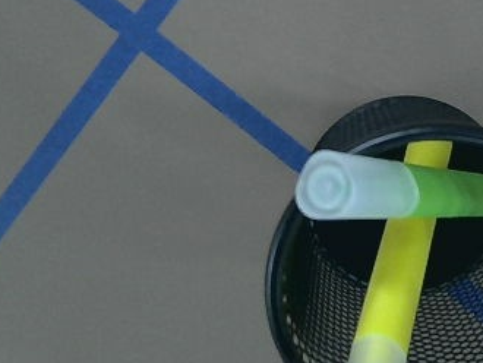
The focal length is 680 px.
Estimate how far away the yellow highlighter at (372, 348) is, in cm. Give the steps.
True size ≈ 1.4 cm
Opposite edges: (353, 344), (406, 355)
Size in the image = √((406 − 353)² + (355 − 344)²) = 54 px
Distance = focal length × true size / size in the image = 680 × 1.4 / 54 = 17.6 cm
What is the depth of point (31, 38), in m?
0.260
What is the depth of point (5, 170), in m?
0.270
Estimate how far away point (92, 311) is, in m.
0.279
